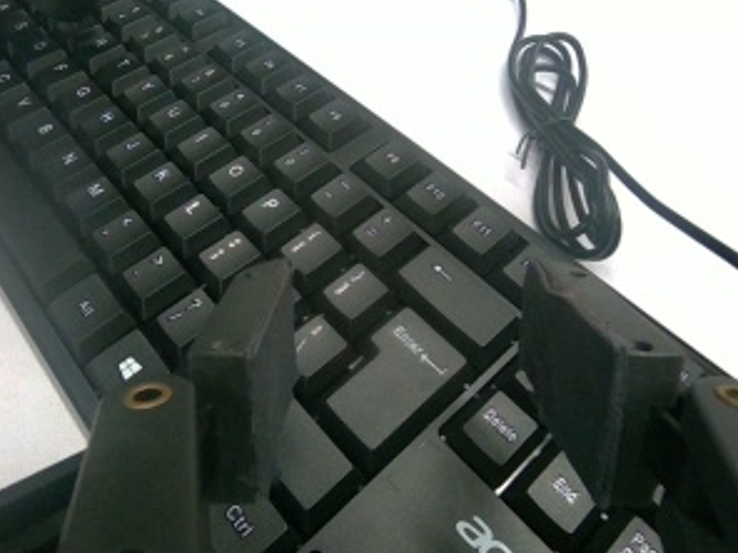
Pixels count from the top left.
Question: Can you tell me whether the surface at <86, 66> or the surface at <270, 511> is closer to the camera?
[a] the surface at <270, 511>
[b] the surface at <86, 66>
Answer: [a]

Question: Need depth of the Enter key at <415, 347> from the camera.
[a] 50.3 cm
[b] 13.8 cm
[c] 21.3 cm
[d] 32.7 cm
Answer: [b]

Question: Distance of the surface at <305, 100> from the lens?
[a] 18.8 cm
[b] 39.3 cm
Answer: [a]

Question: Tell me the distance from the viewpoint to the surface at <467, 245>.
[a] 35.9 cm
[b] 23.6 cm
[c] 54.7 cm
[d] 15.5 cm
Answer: [d]

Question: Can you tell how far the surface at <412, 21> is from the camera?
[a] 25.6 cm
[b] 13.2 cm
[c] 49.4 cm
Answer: [a]

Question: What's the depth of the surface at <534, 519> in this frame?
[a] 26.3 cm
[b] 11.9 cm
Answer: [b]

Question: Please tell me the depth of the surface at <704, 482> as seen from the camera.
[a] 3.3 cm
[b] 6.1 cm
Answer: [b]

